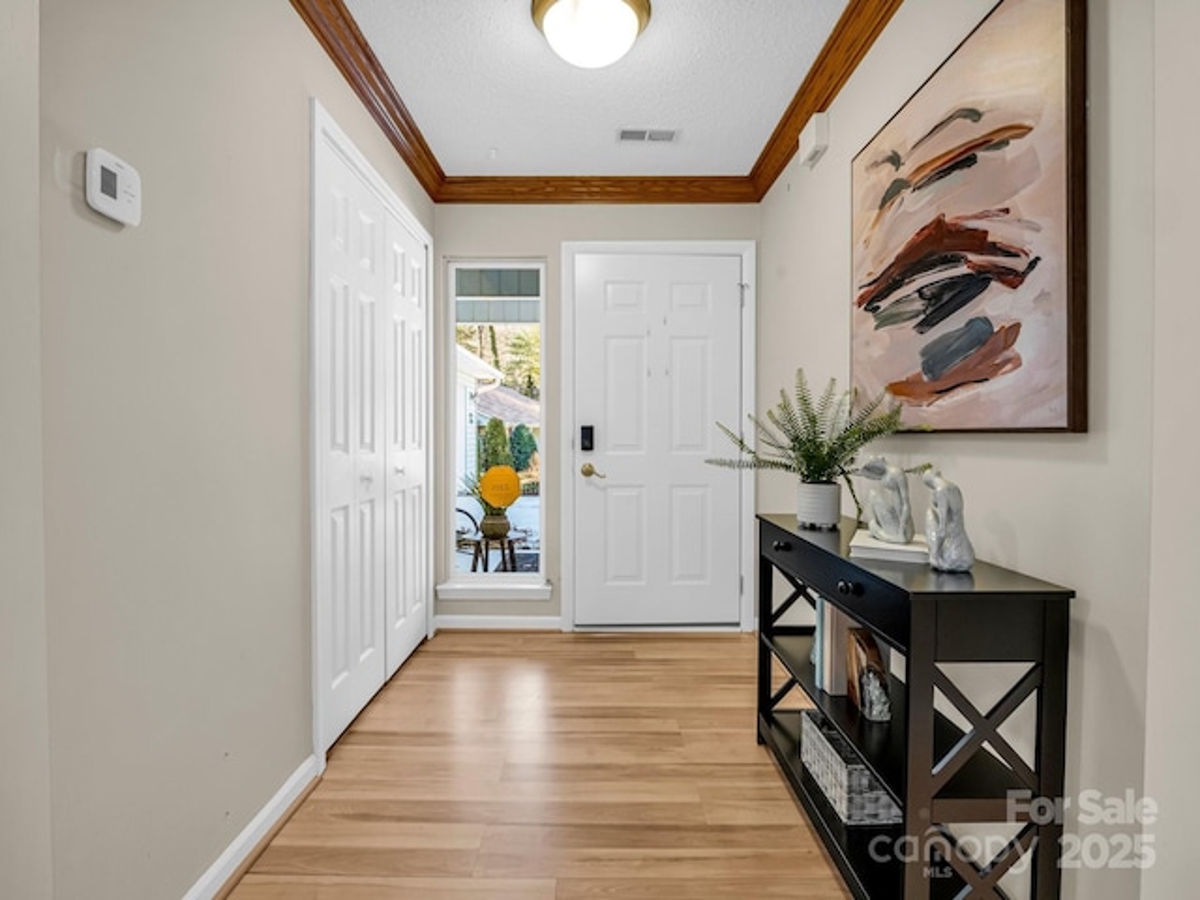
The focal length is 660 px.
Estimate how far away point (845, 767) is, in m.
1.733
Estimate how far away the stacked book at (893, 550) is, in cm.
153.1
